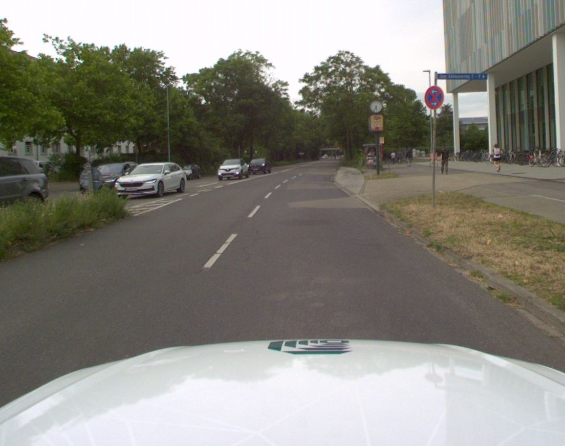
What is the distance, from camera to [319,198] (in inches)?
757

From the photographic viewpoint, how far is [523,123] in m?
46.8

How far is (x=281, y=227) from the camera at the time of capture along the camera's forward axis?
11.4m

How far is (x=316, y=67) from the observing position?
66.6 m

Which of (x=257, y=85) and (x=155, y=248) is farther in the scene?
(x=257, y=85)

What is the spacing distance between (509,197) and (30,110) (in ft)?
83.8

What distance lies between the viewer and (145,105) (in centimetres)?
4228

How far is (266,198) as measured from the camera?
19.9 meters

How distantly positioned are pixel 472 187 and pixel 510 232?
11.8m

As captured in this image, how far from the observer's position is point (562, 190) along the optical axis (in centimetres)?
1570

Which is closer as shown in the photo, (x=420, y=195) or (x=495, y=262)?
(x=495, y=262)

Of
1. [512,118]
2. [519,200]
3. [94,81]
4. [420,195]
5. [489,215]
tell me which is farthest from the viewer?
[512,118]

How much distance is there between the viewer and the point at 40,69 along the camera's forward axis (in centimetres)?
3697

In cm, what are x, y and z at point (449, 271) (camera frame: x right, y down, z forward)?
(223, 62, 670)

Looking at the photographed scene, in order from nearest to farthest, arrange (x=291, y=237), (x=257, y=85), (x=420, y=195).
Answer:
1. (x=291, y=237)
2. (x=420, y=195)
3. (x=257, y=85)

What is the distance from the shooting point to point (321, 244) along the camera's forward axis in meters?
9.05

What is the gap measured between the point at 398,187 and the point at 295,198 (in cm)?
568

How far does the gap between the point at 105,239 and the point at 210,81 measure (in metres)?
55.1

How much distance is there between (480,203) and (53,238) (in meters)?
10.3

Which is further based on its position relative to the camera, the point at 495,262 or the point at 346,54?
the point at 346,54

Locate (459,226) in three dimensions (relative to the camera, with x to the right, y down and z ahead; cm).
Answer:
(342, 5, 953)

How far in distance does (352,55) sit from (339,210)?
55.2 m

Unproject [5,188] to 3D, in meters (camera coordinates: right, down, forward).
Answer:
(-6.47, -0.84, 11.89)
